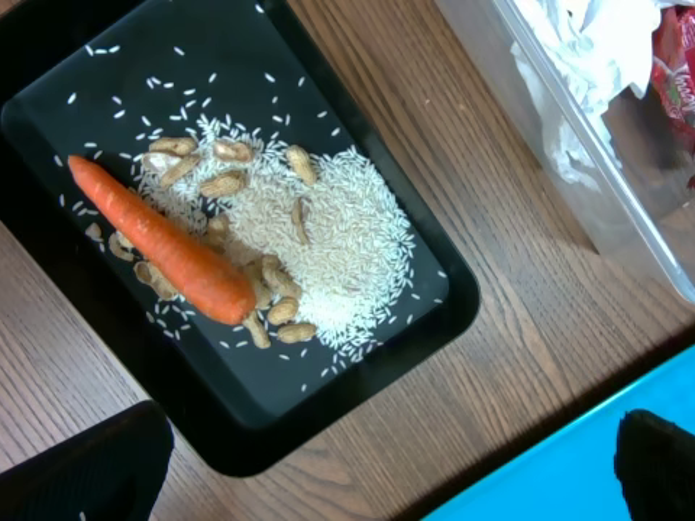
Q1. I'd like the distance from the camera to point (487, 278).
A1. 30.0 centimeters, roughly.

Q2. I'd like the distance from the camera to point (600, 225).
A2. 28.2 centimeters, roughly.

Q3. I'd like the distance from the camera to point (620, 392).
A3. 29.5 centimeters, roughly.

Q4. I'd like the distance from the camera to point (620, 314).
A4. 29.9 centimeters, roughly.

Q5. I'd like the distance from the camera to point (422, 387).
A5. 31.1 centimeters, roughly.

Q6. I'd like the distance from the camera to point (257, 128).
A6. 28.9 centimeters, roughly.

